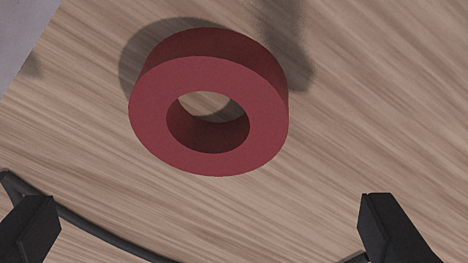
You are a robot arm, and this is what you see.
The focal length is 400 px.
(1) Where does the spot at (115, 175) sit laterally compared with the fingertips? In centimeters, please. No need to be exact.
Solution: left by 5 centimeters
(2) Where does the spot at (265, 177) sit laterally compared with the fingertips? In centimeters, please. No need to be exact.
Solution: right by 2 centimeters
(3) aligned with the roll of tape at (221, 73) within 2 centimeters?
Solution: no
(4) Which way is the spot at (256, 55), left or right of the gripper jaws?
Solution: right
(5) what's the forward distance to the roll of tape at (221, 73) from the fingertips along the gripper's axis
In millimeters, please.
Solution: 29 millimeters
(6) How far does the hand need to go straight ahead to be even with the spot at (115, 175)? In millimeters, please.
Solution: 76 millimeters
